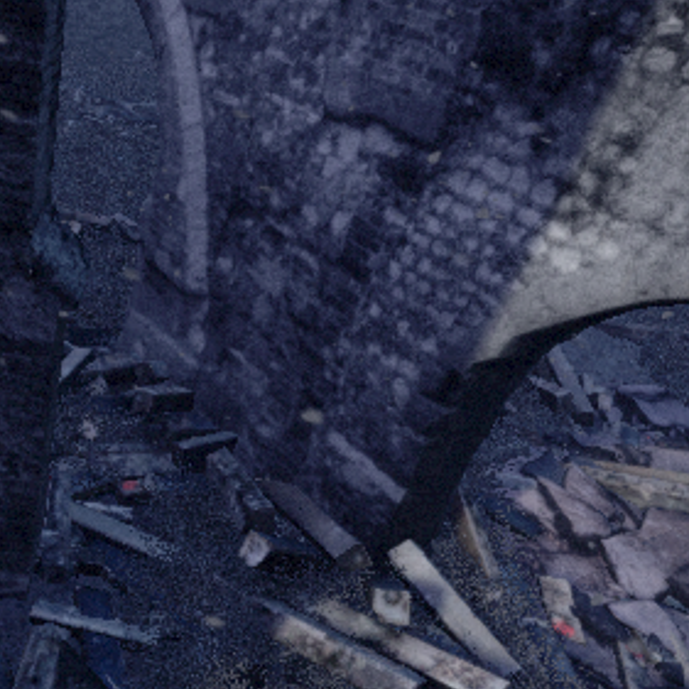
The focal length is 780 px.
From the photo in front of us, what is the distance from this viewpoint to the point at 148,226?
6715 millimetres

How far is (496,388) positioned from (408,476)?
78cm

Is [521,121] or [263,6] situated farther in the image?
[263,6]

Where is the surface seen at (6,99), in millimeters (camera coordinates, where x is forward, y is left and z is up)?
(3215, 1408, 1007)

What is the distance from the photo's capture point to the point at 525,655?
5.32 m

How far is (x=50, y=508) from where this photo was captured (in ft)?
16.7

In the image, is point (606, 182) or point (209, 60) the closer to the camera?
point (606, 182)

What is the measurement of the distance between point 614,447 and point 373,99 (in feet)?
17.8

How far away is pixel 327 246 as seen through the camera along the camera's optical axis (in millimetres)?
5505

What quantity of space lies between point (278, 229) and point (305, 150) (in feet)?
1.98

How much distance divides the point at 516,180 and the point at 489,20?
0.83m

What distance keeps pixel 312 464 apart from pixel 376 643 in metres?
1.45

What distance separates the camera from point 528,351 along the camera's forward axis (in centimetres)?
492

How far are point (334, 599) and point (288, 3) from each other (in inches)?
152

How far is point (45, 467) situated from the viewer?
438cm

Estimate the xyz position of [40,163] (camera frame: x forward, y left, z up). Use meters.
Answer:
(3.50, 1.38, 0.81)

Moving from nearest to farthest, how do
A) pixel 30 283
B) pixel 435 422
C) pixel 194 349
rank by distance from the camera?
pixel 30 283 → pixel 435 422 → pixel 194 349

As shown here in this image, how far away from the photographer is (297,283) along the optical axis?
18.8ft

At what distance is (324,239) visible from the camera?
5513 mm

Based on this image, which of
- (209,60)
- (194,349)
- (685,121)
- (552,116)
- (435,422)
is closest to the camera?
(685,121)

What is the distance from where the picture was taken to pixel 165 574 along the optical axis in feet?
16.4

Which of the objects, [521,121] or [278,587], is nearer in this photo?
[521,121]

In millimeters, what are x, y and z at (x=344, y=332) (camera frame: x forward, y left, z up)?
(5476, 42, 50)
